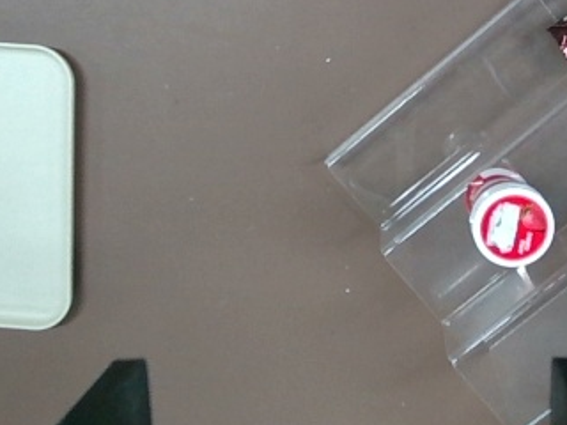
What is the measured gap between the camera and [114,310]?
68.2 cm

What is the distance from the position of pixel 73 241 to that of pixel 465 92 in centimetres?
36.9

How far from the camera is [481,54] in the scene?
56.3cm

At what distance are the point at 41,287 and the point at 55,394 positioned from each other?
107 mm

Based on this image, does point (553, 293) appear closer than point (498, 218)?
No

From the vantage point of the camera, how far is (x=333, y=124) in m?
0.60

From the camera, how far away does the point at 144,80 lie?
2.050 ft

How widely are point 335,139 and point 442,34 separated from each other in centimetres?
12.7

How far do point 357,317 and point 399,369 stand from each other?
0.06 meters

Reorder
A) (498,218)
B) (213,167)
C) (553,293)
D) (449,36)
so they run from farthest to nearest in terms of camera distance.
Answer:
1. (213,167)
2. (449,36)
3. (553,293)
4. (498,218)

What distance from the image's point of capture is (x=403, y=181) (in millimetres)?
600

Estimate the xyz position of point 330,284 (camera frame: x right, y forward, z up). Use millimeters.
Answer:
(42, 636, -63)

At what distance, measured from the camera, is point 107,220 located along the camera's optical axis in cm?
66.2

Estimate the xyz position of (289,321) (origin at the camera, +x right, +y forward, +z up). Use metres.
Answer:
(0.007, 0.652, -0.096)

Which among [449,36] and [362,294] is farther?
[362,294]

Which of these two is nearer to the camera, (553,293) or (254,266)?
(553,293)

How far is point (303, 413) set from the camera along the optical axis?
67.3 cm

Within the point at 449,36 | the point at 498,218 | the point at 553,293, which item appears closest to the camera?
the point at 498,218

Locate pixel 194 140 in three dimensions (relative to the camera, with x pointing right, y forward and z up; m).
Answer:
(-0.077, 0.629, 0.063)

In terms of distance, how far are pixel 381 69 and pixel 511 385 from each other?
10.68 inches

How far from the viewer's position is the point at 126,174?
2.125ft

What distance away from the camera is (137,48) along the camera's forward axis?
61.9cm

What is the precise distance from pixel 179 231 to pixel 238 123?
0.11 metres
